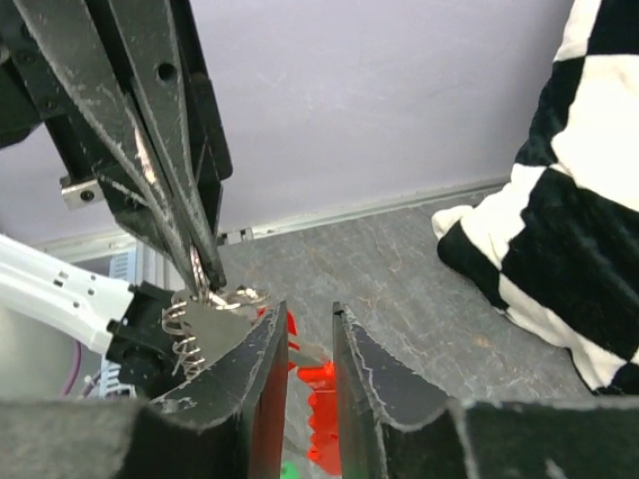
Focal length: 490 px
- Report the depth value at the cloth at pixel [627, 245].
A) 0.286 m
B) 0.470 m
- B) 0.470 m
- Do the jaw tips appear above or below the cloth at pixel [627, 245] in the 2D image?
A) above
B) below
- B) below
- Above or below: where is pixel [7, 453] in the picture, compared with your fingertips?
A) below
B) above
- A) below
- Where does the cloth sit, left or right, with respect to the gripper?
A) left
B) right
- B) right
